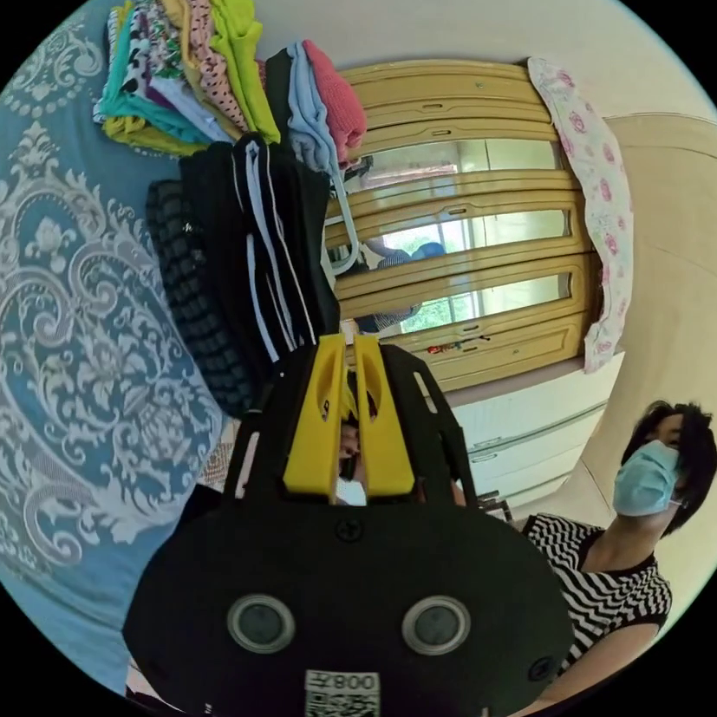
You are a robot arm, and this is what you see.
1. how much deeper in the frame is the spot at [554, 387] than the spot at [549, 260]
0.42 m.
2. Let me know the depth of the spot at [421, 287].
1.36 m.
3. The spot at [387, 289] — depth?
1.38 m.
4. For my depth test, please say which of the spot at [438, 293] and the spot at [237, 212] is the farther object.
The spot at [438, 293].
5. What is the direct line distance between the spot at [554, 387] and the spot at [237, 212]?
2.27 m.
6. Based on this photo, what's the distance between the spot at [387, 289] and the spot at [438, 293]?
0.31 m.
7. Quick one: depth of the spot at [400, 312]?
1.50 m.
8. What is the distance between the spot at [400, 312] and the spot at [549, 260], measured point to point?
1.06 m.
